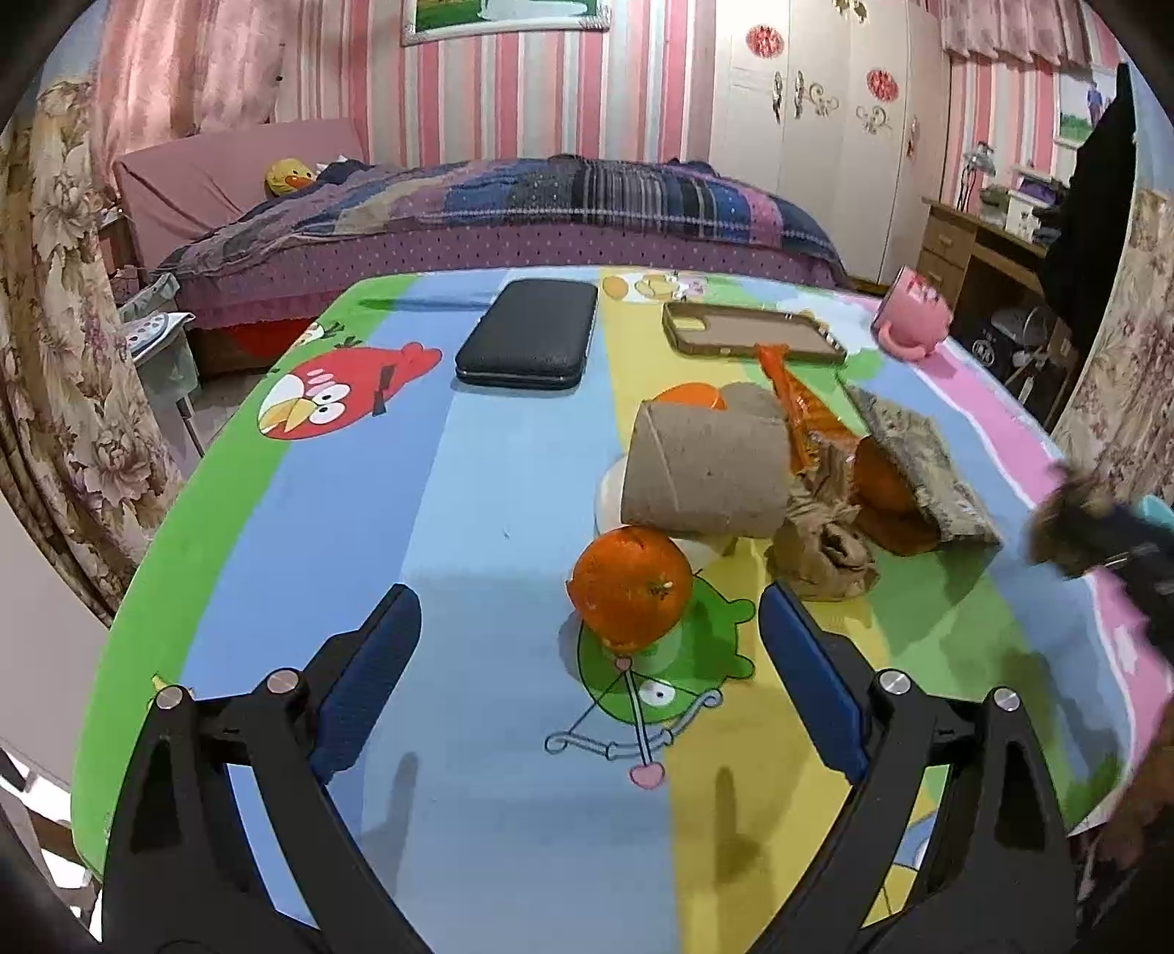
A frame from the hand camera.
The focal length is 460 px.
Input: If a hook dragged the grey printed packet at (921, 463) horizontally until it reached the nearer side edge of the picture, would it move right or left?
Output: right
Input: Would it be false to say the pink mug at (914, 320) is to the left of the cardboard roll at (705, 470) from the camera's view?
Output: yes
Input: If the grey printed packet at (921, 463) started tipping sideways toward the cardboard roll at (705, 470), which side of the grey printed packet at (921, 463), left or right as the camera sees it, would need a brace?
Output: left
Input: If the two were slid sideways, each keeping its distance from the camera, until they overlapped in the picture, which of the grey printed packet at (921, 463) or the pink mug at (914, 320) would be on top?
Output: the grey printed packet
Input: Is the claim 'the black wallet at (529, 342) is nearer the camera than the cardboard roll at (705, 470)' false?
Output: yes
Input: Sweeping the black wallet at (529, 342) away from the pink mug at (914, 320) means moving it which way in the image, left or right?
Output: left
